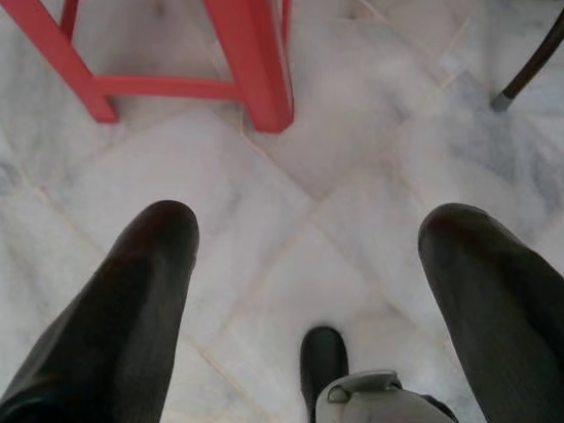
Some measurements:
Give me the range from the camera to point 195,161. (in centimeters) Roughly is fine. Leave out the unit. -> 68
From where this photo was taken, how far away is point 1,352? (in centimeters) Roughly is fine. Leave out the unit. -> 65
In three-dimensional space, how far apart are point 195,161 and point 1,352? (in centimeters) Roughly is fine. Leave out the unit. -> 43
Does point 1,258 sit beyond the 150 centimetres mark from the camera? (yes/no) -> No.
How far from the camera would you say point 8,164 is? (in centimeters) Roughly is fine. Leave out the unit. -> 69
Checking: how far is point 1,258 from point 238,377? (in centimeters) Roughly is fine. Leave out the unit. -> 43
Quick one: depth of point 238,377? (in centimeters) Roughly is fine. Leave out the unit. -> 63
